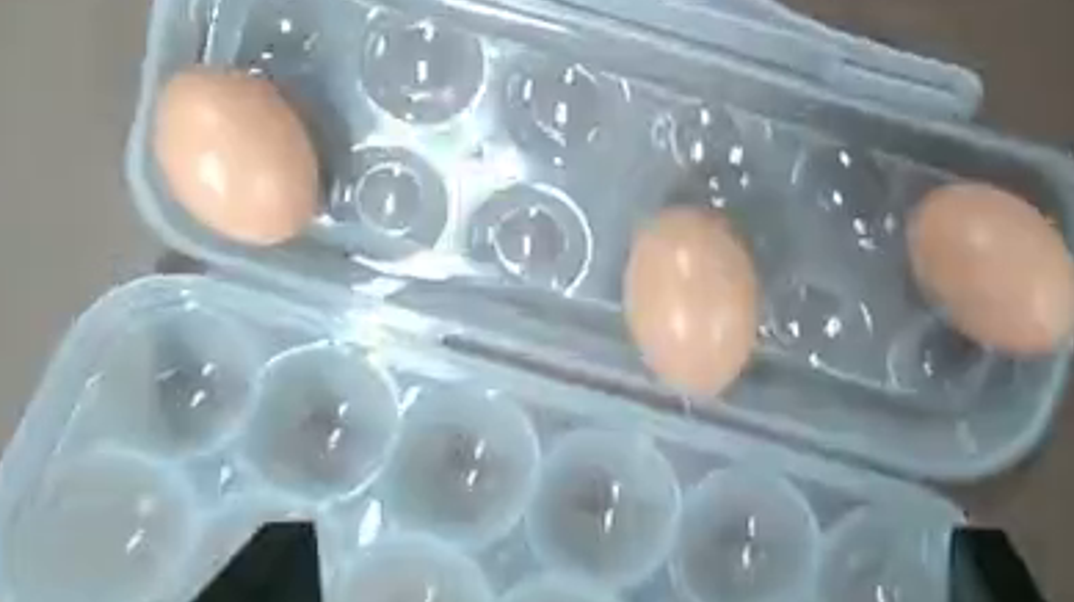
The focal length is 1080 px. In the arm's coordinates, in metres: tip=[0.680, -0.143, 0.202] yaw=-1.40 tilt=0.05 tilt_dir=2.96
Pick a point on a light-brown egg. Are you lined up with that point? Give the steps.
Light-brown egg: at (688, 269)
Spot straight below the gripper: (689, 267)
Error right in the picture ≈ 0.000 m
Error up in the picture ≈ -0.001 m
Picture right, in the arm's axes = (cos(yaw), sin(yaw)) = (cos(-1.40), sin(-1.40)) = (0.170, -0.985)
Picture up, in the arm's axes = (-sin(yaw), cos(yaw)) = (0.985, 0.170)
Move = error right × picture right + error up × picture up = 0.000 × (0.170, -0.985) + (-0.001) × (0.985, 0.170) = (-0.001, 0.000) m
New position = tip + move = (0.680, -0.143) + (-0.001, 0.000) = (0.679, -0.143) m
Length of the move = √((-0.001)² + 0.000²) = 0.001 m
Lined up (within 0.02 m)? 0.001 < 0.02, so yes
